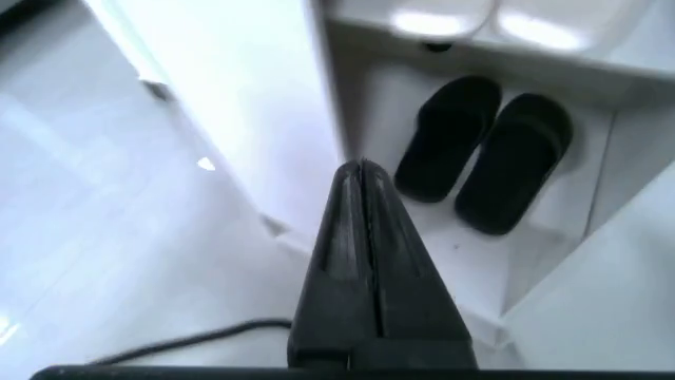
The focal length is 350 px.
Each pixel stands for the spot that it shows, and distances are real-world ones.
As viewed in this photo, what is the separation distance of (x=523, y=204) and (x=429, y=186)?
0.323 ft

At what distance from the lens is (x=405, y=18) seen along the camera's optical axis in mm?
231

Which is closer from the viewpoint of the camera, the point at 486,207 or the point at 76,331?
the point at 486,207

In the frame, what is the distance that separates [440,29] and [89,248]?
37.49 inches

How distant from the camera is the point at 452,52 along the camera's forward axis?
1.534 ft

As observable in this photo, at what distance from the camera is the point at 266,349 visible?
2.165ft

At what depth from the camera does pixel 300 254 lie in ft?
2.491

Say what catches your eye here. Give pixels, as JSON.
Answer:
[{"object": "black slippers", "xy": [485, 148]}]

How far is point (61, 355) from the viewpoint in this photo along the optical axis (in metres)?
0.702

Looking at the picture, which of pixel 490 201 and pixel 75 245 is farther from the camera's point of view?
pixel 75 245

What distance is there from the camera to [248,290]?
72.8 cm

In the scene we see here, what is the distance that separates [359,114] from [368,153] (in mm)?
65

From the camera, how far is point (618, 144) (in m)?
0.357

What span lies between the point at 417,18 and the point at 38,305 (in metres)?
0.982

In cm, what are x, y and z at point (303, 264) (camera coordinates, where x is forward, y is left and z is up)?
(74.2, 7.0, -16.2)

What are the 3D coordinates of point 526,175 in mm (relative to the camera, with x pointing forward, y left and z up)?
(344, -191, 13)

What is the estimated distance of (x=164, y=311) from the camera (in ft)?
2.389
